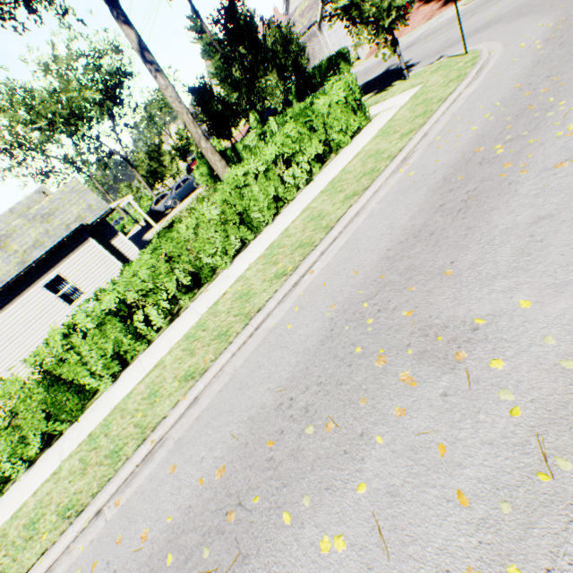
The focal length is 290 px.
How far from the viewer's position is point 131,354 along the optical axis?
24.2 feet

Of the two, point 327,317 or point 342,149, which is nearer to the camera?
point 327,317

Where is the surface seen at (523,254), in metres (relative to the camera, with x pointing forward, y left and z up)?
(3.34, -2.76, 0.37)

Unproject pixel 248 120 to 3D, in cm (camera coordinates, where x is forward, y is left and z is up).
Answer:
(4081, 542, 2366)

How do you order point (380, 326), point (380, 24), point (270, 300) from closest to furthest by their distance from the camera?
point (380, 326), point (270, 300), point (380, 24)

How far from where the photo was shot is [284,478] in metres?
3.09

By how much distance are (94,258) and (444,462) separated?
16.3 m

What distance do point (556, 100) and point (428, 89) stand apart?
5.16m

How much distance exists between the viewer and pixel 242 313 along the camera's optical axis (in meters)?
5.90

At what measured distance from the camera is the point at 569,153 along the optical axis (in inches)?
159

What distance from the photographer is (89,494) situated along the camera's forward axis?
4.61 m

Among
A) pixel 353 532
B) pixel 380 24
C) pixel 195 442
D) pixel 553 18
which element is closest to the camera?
pixel 353 532

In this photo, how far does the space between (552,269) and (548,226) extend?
745 mm

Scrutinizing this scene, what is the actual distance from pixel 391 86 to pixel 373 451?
575 inches

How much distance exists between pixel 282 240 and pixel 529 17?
10.6 meters

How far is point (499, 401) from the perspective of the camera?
2.49 metres

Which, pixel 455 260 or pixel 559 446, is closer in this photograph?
pixel 559 446

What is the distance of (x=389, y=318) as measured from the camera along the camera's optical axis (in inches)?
150

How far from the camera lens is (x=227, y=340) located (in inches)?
216

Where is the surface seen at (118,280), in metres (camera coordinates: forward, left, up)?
(7.10, 4.16, 0.14)

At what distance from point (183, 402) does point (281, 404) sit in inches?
81.5

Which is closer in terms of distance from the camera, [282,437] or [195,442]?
[282,437]

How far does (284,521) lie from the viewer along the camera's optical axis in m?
2.79
